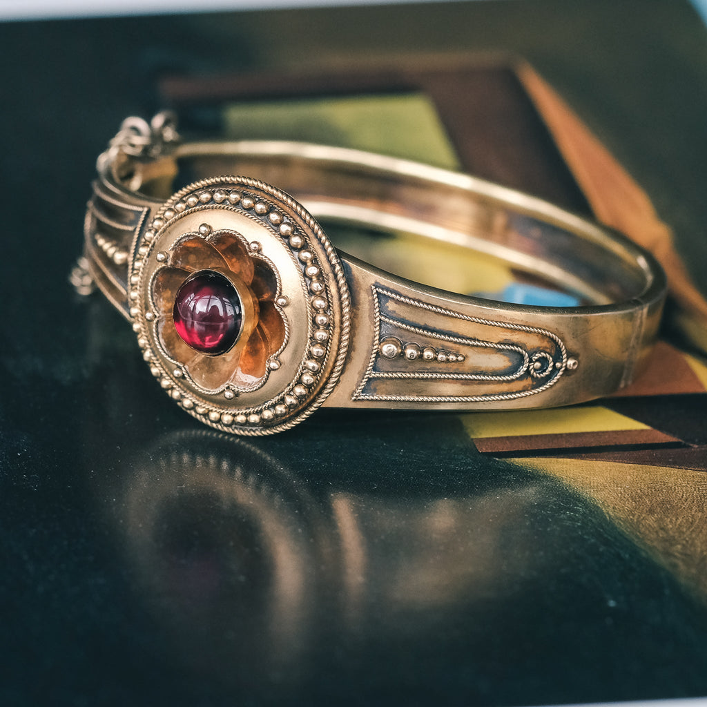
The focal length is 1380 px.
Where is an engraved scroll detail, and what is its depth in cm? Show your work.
Pixel: (469, 360)
Edges: (373, 349), (566, 364)
Span in pixels = sqrt((566 - 373)^2 + (364 - 349)^2) = 194 px
Physical span ≈ 2.0 cm
Distance = focal length * physical span / span in pixels = 1380 * 2.0 / 194 = 14.2 cm
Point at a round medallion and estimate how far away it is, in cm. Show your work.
Pixel: (239, 306)
Edges: (201, 183), (279, 429)
Span in pixels = sqrt((279 - 201)^2 + (429 - 183)^2) = 258 px
Physical span ≈ 2.6 cm
Distance = focal length * physical span / span in pixels = 1380 * 2.6 / 258 = 13.9 cm
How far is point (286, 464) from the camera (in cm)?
13.8
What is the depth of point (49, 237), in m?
0.177
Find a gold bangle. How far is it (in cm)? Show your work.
Pixel: (337, 309)
Edges: (87, 245), (655, 330)
Span in pixels = sqrt((655 - 87)^2 + (330 - 245)^2) = 574 px
Physical span ≈ 5.9 cm
Distance = focal length * physical span / span in pixels = 1380 * 5.9 / 574 = 14.2 cm
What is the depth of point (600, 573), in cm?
12.8
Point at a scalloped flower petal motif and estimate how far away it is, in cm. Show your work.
Pixel: (253, 333)
Edges: (198, 235), (243, 389)
Span in pixels = sqrt((243 - 198)^2 + (389 - 235)^2) = 160 px
Physical span ≈ 1.6 cm
Distance = focal length * physical span / span in pixels = 1380 * 1.6 / 160 = 13.8 cm
